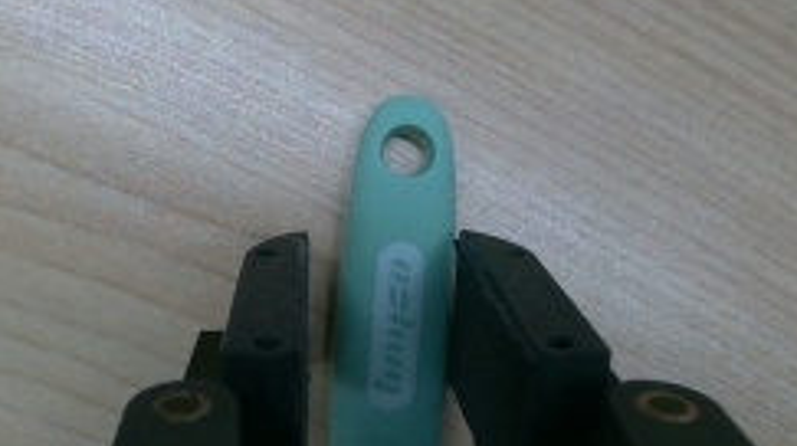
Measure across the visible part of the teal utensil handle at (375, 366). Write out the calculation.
Physical size ≈ 1.4 cm
Endpoints: (337, 364), (445, 372)
Size in pixels = √((445 − 337)² + (372 − 364)²) = 108 px
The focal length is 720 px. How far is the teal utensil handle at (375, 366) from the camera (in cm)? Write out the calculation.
Distance from the camera = focal length × physical size / size in pixels = 720 × 1.4 / 108 = 9.3 cm
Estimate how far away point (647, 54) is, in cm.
11.5
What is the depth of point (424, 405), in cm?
9.1
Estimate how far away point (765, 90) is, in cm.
11.6
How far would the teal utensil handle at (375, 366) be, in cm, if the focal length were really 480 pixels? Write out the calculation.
Distance from the camera = focal length × physical size / size in pixels = 480 × 1.4 / 108 = 6.2 cm
